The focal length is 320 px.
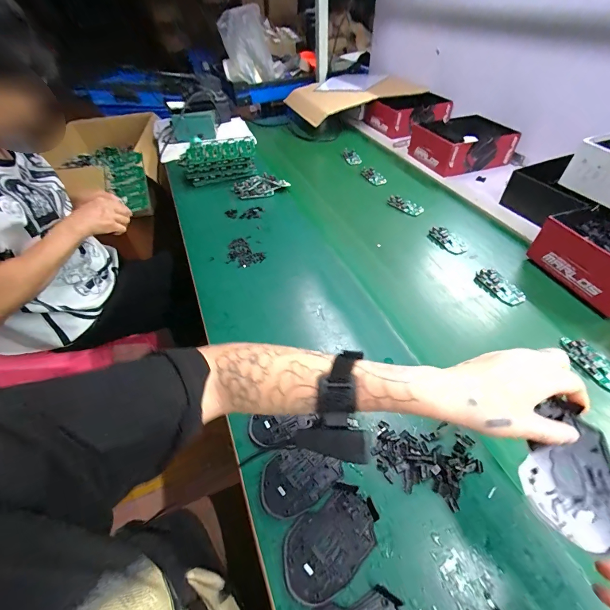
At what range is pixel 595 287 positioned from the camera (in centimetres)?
54.6

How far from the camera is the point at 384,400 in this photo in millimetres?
281

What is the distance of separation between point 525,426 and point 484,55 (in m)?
1.40

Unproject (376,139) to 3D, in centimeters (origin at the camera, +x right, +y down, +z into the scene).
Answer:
(25.1, -58.5, 112.1)

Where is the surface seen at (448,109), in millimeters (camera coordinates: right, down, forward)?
(509, -694, 1127)

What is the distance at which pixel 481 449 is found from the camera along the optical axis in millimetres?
399

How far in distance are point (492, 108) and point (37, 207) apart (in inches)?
60.93

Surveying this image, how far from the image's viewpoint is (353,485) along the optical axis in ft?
1.26

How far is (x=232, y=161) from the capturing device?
35.81 inches

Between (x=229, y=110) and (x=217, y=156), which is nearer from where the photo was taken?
(x=217, y=156)

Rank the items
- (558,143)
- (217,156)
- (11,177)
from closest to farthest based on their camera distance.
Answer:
(11,177) → (217,156) → (558,143)

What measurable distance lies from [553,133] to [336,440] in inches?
60.89

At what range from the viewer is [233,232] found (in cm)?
76.1

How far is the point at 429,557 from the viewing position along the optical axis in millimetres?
337

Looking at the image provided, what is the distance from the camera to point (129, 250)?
1289mm

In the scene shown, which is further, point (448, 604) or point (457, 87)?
point (457, 87)

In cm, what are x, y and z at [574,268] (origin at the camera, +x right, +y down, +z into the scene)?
(48.5, -6.7, 57.2)

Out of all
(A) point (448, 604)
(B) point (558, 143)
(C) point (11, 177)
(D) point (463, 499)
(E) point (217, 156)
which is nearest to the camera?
(A) point (448, 604)

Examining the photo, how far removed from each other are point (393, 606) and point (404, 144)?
3.737 feet

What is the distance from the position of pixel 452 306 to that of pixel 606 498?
364mm

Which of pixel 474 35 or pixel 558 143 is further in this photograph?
pixel 558 143

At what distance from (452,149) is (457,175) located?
8.7 cm

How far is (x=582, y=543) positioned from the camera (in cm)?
25.2
